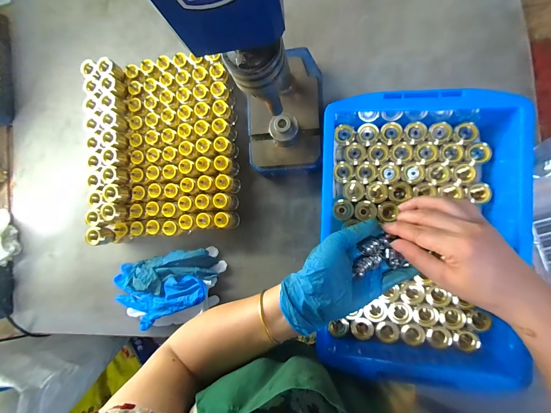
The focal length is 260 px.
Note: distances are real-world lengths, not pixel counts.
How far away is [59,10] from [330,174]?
0.71 metres

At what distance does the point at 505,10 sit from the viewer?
415mm

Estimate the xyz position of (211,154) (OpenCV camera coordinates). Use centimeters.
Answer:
(-11.4, -9.2, 46.0)

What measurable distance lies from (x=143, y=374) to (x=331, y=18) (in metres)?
0.60

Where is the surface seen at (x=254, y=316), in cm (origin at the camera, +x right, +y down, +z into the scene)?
(-2.4, 12.5, 29.3)

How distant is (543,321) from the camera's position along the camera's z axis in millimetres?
214

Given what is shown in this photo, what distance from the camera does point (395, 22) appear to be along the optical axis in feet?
1.44

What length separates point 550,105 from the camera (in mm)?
397

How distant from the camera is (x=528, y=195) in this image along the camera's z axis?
0.980 feet

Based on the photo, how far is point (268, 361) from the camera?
0.972 ft

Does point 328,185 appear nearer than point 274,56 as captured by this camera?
No

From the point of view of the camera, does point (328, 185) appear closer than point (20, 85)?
Yes

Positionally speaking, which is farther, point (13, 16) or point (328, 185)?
point (13, 16)

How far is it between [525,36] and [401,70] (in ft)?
0.61

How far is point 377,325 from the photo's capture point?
1.203 ft

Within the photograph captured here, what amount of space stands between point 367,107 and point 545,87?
0.30m

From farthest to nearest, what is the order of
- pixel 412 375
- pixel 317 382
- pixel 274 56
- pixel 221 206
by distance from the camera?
1. pixel 221 206
2. pixel 412 375
3. pixel 317 382
4. pixel 274 56

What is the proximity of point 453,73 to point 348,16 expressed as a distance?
0.20 meters

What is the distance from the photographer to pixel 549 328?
211 millimetres

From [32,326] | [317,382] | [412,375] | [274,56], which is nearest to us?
[274,56]

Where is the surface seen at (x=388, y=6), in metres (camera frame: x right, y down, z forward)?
(0.192, -0.340, 0.439)

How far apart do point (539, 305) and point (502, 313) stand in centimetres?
2.8

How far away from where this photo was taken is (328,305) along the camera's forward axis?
0.883ft
